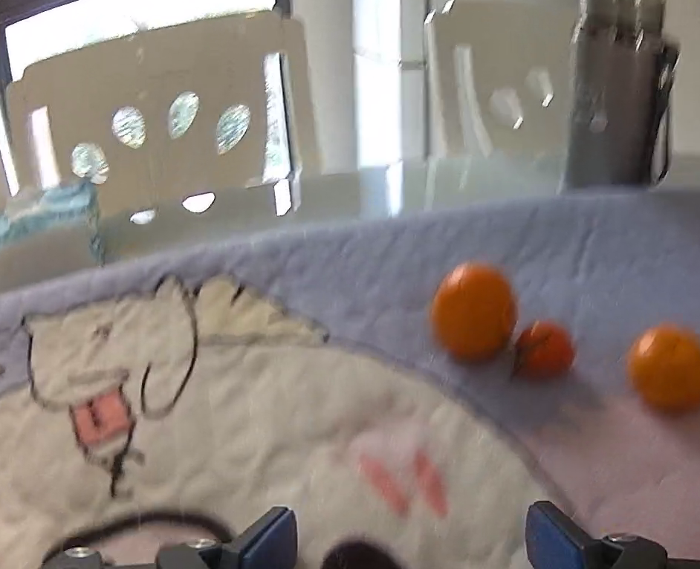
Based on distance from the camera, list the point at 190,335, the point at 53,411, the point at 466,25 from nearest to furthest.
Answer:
the point at 53,411 < the point at 190,335 < the point at 466,25

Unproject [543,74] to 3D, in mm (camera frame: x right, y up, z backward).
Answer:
(249, 292, -679)

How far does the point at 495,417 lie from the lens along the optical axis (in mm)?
197

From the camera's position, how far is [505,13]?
2.097 ft

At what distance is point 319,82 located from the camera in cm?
178.0

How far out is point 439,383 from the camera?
21.5 cm

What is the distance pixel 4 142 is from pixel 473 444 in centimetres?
194.1

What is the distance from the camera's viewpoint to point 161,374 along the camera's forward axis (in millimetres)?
231

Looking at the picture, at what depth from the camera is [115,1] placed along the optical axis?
1.535 m

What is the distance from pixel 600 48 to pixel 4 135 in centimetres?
185.5

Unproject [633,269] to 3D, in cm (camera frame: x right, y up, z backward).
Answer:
(16.1, 1.3, -29.0)

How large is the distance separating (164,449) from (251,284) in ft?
0.363

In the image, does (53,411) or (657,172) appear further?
(657,172)

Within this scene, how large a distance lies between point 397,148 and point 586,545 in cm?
117.9

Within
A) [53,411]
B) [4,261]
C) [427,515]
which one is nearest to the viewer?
[427,515]

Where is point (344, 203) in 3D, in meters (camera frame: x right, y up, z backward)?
(-0.005, 0.068, -0.461)

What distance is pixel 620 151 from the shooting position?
1.259 feet

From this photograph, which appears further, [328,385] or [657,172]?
[657,172]

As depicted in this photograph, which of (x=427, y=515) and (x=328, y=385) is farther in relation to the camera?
(x=328, y=385)

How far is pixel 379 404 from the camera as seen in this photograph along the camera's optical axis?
0.678ft

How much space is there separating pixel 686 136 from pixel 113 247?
0.856 meters

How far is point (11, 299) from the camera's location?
28.7 centimetres

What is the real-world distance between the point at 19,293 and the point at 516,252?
0.294m
